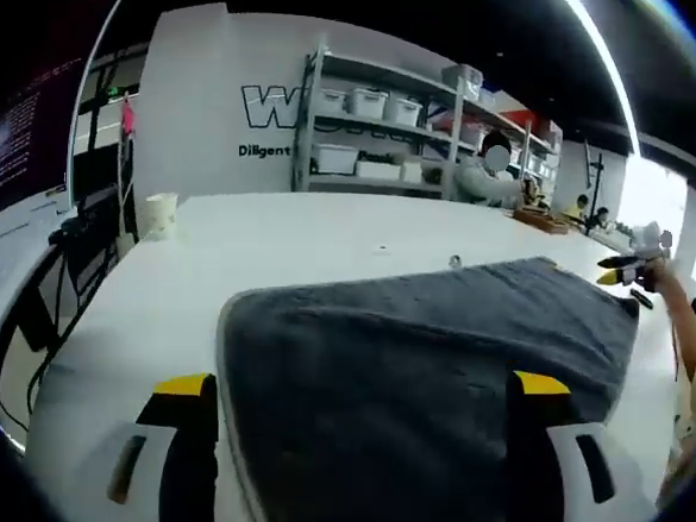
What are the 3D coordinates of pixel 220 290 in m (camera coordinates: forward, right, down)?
(0.274, -0.153, 0.035)

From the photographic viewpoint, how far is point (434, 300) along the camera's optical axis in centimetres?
29.3

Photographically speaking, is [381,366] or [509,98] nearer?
[381,366]

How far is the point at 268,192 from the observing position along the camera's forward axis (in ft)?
7.998

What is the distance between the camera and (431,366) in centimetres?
19.2

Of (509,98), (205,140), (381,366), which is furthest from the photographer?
(509,98)

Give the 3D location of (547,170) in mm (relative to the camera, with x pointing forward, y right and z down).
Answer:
(3264, 3576, -1675)

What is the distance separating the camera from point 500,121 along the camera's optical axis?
2585 millimetres

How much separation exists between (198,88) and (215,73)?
228 millimetres

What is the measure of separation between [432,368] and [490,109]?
11.024 ft

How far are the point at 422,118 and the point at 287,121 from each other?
164.5 cm

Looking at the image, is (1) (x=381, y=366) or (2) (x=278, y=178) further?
(2) (x=278, y=178)

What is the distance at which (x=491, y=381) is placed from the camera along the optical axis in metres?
0.174

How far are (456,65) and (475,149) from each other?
109.4 cm

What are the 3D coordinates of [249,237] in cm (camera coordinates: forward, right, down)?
(44.6, -18.5, -4.5)

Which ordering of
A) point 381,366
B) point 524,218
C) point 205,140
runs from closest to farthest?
point 381,366, point 524,218, point 205,140

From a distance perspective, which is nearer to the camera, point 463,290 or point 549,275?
point 463,290

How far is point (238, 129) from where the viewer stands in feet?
6.757

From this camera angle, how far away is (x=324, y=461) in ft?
0.373

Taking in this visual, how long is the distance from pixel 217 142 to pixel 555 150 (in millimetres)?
5516

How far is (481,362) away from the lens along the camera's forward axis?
0.197 metres

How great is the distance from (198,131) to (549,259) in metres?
2.701

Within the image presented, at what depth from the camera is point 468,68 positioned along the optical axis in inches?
78.83
